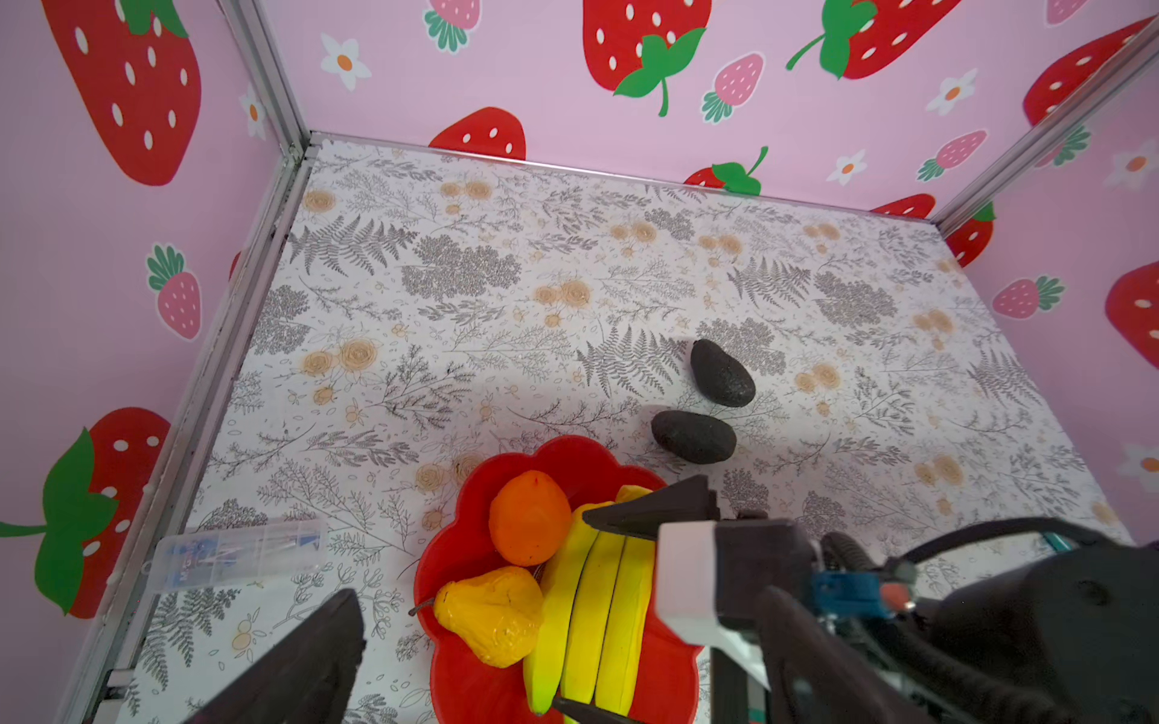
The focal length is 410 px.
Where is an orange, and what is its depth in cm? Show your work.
Position in the image: (529, 521)
Edges: (500, 490), (558, 548)
Size in pixels = √((558 - 500)² + (548 - 490)²) = 82 px
Physical size ≈ 6.7 cm
Depth = focal length · physical size / size in pixels = 410 · 6.7 / 82 = 33.5 cm
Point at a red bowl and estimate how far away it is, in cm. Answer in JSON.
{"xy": [477, 692], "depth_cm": 30.7}
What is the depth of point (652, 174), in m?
0.69
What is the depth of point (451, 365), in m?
0.46
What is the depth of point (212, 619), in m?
0.33
